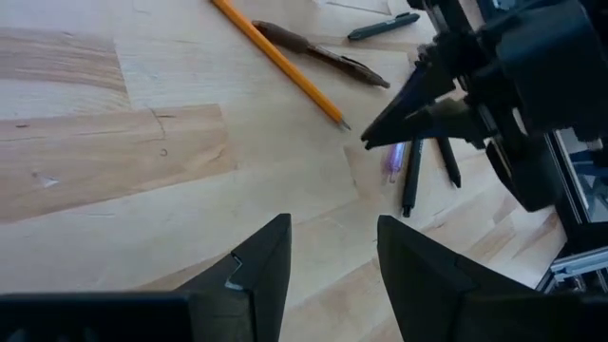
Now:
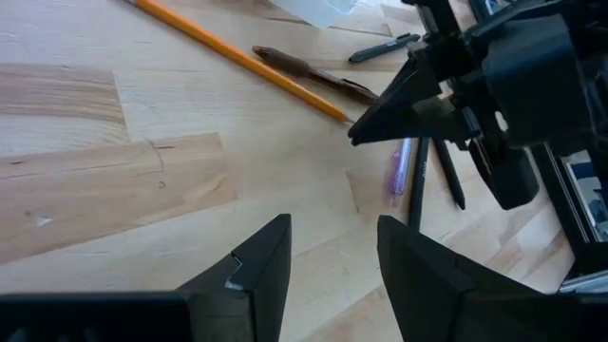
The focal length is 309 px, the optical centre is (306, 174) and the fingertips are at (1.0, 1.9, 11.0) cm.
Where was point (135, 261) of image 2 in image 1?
[139, 224]
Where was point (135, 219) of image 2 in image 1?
[138, 185]
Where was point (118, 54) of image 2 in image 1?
[119, 23]
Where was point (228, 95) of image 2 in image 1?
[228, 67]
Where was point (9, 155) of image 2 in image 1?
[15, 118]
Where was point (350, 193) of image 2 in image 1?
[347, 168]
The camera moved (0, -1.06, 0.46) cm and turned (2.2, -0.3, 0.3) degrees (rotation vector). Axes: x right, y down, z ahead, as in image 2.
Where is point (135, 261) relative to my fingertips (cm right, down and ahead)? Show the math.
In image 1: (139, 224)
Lens distortion: small
With the camera's turn undone = (139, 224) rotated by (-2.2, 0.3, -0.3) degrees = (140, 237)
Shift in y = 237 - 261 = -24 px
Pixels from centre = 237 - 174 = 63 px
Depth = (focal length * move down - pixels from centre * move ahead) / shift = (309 * (-1.06) - 63 * 0.46) / (-24) = (-327.54 - 28.98) / (-24) = -356.52 / (-24) = 14.9 cm
Right of the camera ≈ -8.4 cm
Down from the camera ≈ 4.3 cm
Offset = (right, down, depth) - fingertips = (-8.4, 4.3, 14.9) - (1.0, 1.9, 11.0) = (-9.4, 2.4, 3.9) cm
Between the fingers? no
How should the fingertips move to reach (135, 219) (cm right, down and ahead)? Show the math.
In image 1: (138, 185)
Lens distortion: small
With the camera's turn undone = (138, 185) rotated by (-2.2, 0.3, -0.3) degrees = (140, 198)
Shift in y = 198 - 219 = -21 px
Pixels from centre = 198 - 174 = 24 px
Depth = (focal length * move down - pixels from centre * move ahead) / shift = (309 * (-1.06) - 24 * 0.46) / (-21) = (-327.54 - 11.04) / (-21) = -338.58 / (-21) = 16.1 cm
Right of the camera = (x - centre x) * depth / focal length = (135 - 306) * 16.1 / 309 = -8.9 cm
Down from the camera = (y - centre y) * depth / focal length = (219 - 174) * 16.1 / 309 = 2.3 cm
Offset = (right, down, depth) - fingertips = (-8.9, 2.3, 16.1) - (1.0, 1.9, 11.0) = (-9.9, 0.4, 5.1) cm
Between the fingers? no
